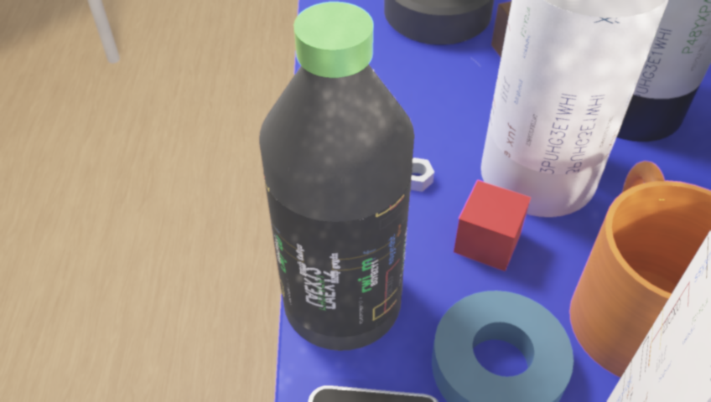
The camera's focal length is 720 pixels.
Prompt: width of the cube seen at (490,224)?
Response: 0.035 m.

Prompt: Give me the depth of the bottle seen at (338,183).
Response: 0.292 m.

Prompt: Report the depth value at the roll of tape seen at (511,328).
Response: 0.386 m.

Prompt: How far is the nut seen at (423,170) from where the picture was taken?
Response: 0.475 m.

